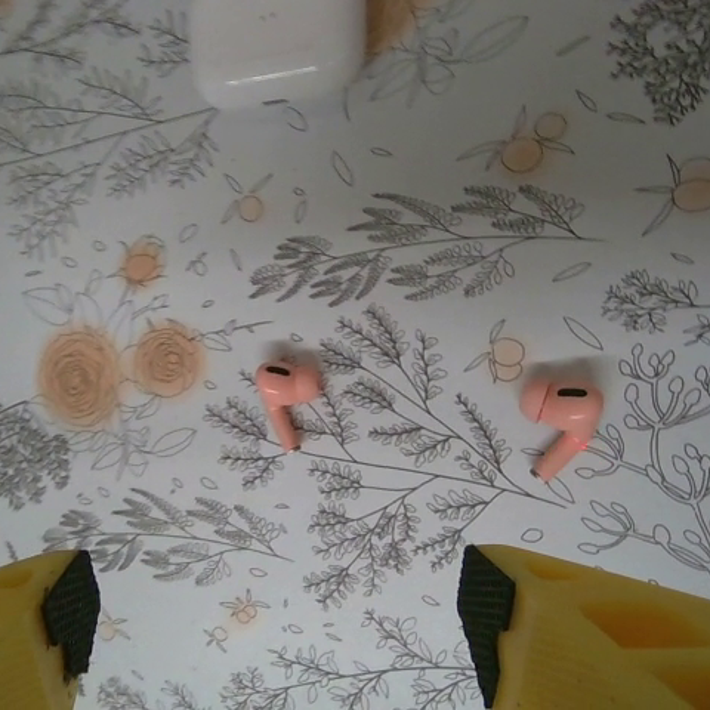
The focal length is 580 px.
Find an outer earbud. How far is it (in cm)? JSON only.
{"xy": [564, 417], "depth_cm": 16.3}
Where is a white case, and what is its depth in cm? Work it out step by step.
Pixel: (275, 52)
Opposite edges: (191, 54), (364, 54)
Size in the image = 364 - 191 = 173 px
Physical size ≈ 5.7 cm
Distance from the camera = focal length × physical size / size in the image = 580 × 5.7 / 173 = 19.1 cm
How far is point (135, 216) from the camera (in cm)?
22.2
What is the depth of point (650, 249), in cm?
16.4
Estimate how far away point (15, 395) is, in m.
0.25
